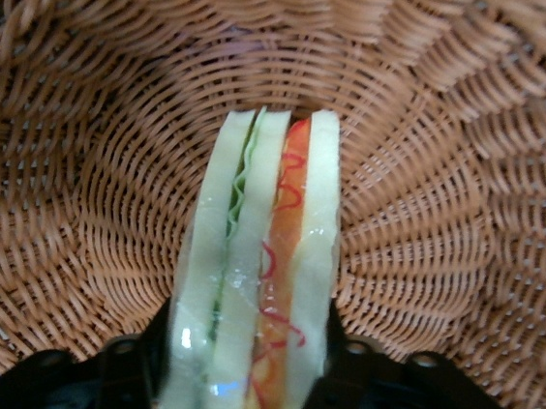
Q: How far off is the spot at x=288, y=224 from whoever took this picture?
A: Depth: 5.1 in.
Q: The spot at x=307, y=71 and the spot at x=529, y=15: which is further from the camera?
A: The spot at x=307, y=71 lies farther out.
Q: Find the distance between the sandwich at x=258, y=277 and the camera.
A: Roughly 4.7 in from the viewpoint.
